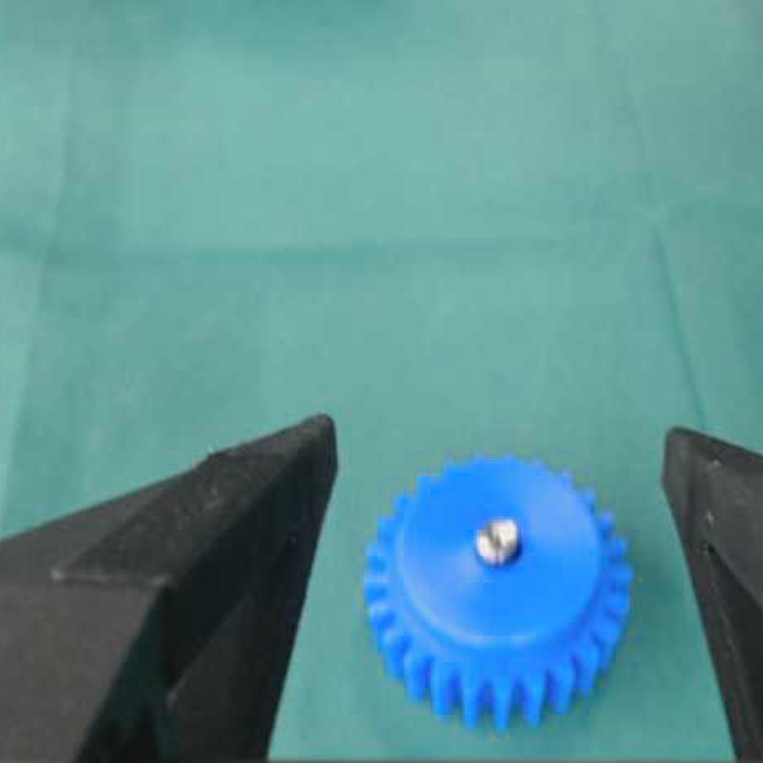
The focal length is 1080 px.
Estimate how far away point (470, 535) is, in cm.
30.9
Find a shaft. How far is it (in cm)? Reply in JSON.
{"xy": [499, 540], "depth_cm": 30.6}
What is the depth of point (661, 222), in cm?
44.2
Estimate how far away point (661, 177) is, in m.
0.456
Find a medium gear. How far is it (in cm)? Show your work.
Pixel: (497, 590)
Endpoints: (368, 545), (620, 634)
Apparent span = √((620 - 368)² + (634 - 545)²) = 267 px
Real span ≈ 7.9 cm
Depth = focal length × real span / apparent span = 1080 × 7.9 / 267 = 32.0 cm
